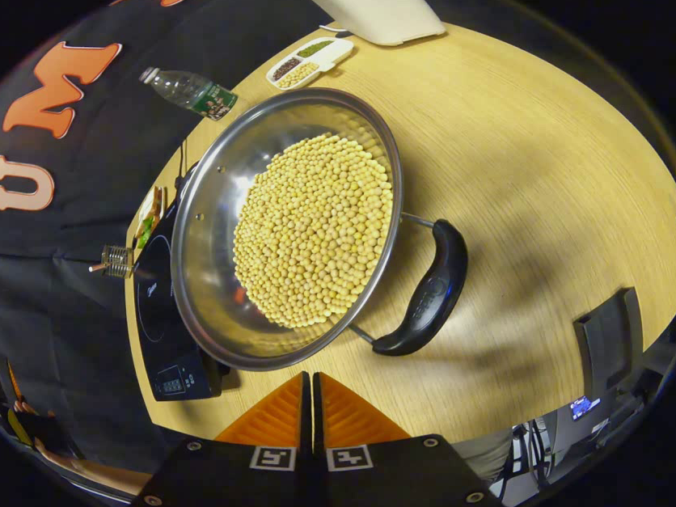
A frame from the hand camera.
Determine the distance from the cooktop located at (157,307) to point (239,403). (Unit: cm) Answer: approximately 20.1 centimetres
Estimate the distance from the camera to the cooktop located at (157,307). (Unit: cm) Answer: approximately 30.7 centimetres
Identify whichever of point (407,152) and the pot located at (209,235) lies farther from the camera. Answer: the pot located at (209,235)
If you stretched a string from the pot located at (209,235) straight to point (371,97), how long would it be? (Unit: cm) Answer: approximately 25.9 centimetres
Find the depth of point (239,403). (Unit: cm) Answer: approximately 24.2 centimetres
